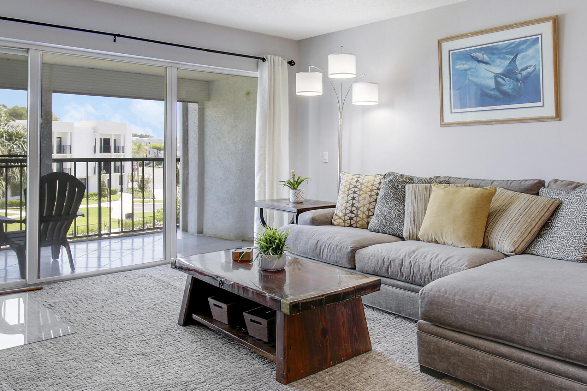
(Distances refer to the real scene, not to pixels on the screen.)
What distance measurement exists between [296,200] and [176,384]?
8.27 feet

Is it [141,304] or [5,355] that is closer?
[5,355]

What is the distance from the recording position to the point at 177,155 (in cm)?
481

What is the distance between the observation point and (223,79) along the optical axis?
5183 millimetres

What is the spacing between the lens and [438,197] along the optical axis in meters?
3.56

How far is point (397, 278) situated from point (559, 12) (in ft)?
7.33

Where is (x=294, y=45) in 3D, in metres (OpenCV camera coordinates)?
(0.02, -1.75, 5.64)

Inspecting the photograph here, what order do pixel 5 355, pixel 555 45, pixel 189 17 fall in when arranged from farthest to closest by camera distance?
pixel 189 17, pixel 555 45, pixel 5 355

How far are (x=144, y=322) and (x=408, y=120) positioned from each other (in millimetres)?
2811

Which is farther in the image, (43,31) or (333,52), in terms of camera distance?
(333,52)

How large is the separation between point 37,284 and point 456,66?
3861 mm

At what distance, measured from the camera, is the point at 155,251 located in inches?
191

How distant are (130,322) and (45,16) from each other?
2517 millimetres

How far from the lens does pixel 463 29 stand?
4.04m

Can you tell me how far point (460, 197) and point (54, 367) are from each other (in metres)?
2.63

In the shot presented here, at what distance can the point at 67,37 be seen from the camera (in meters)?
4.05

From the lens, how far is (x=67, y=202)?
4264 mm

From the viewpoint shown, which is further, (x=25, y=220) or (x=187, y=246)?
(x=187, y=246)

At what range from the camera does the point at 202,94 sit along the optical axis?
16.5 ft

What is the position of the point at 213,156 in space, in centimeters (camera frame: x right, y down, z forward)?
(-82, -42, 515)

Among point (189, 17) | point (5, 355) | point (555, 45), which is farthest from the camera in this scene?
point (189, 17)

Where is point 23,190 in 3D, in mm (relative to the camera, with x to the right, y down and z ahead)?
(-2159, -51, 4038)

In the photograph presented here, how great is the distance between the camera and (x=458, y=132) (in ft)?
13.7
